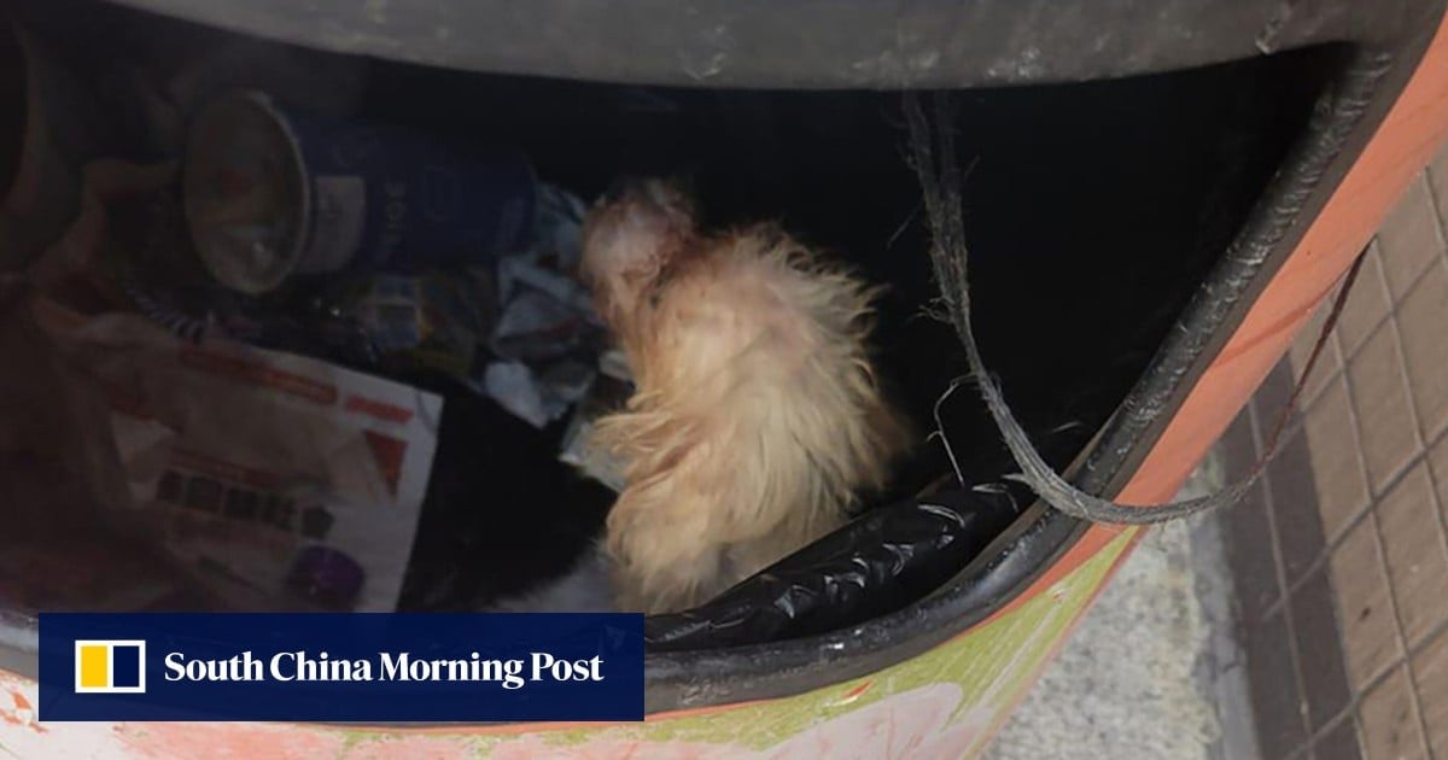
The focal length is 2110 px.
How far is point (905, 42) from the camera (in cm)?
70.1
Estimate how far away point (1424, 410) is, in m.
1.298
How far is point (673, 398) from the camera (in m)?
1.090
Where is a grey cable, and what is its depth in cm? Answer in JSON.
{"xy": [957, 310], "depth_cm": 90.1}
